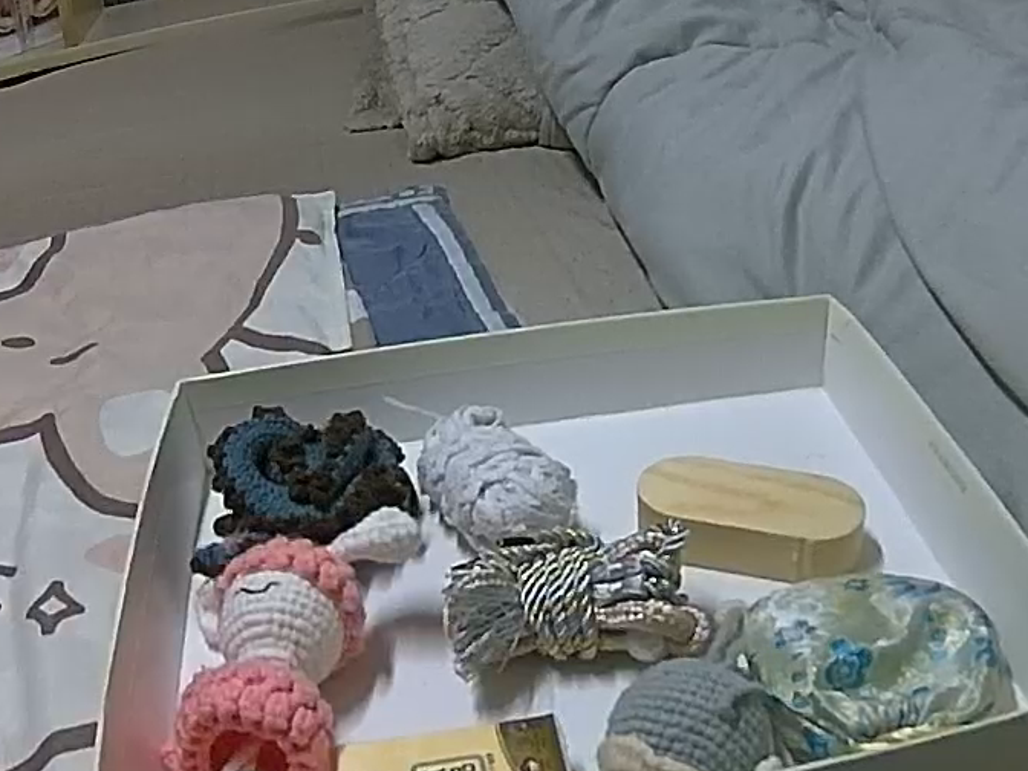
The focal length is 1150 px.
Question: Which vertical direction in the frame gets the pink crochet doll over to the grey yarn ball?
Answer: up

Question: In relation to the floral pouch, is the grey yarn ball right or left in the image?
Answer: left

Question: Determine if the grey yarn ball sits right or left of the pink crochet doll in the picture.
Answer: right

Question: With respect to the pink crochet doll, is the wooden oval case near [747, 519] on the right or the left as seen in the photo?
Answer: right

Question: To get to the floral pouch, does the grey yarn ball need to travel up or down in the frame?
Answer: down

